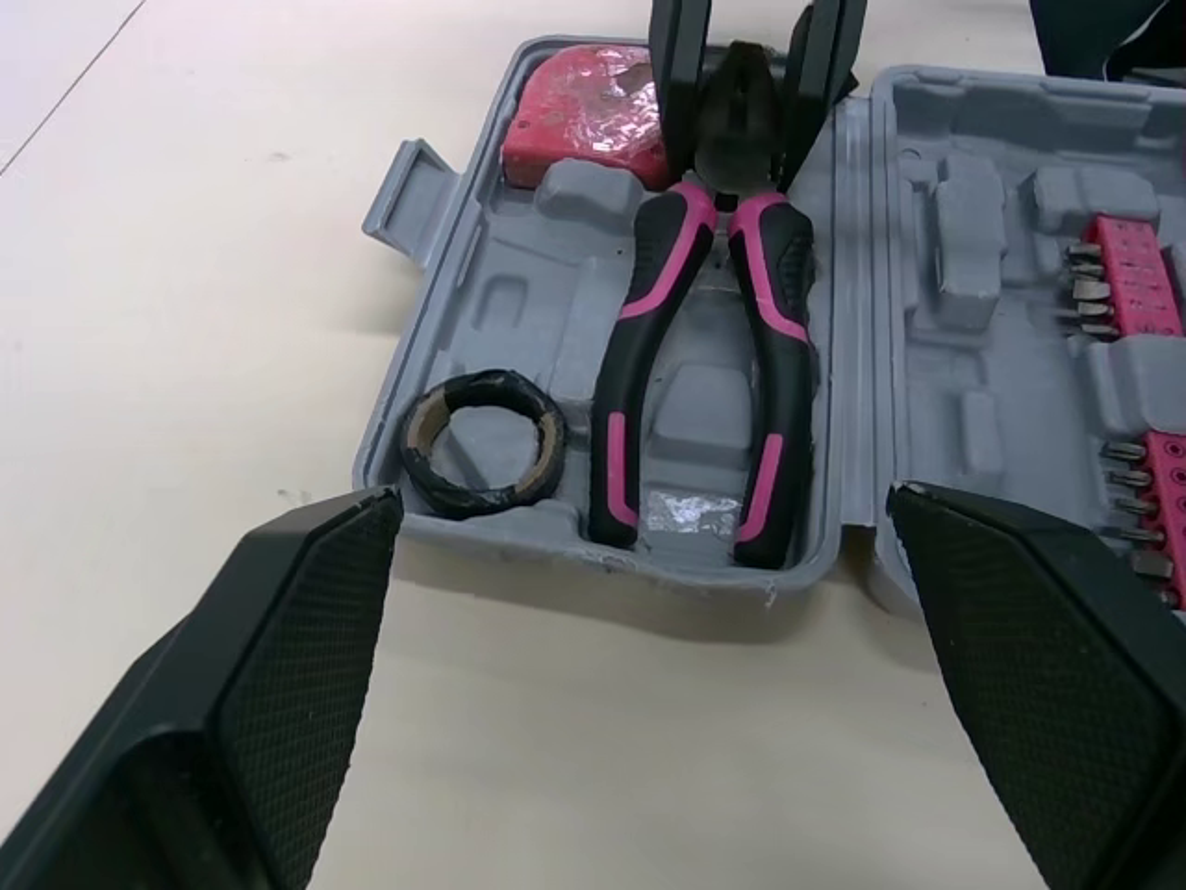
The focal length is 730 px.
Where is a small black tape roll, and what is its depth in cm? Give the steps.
Pixel: (508, 390)
Edges: (402, 462), (564, 423)
Apparent span = sqrt((564 - 402)^2 + (462 - 423)^2) = 167 px
Physical span: about 4.4 cm
Depth = focal length * physical span / apparent span = 730 * 4.4 / 167 = 19.2 cm
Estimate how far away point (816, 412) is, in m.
0.192
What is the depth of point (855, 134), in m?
0.244
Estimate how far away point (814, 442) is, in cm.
18.8
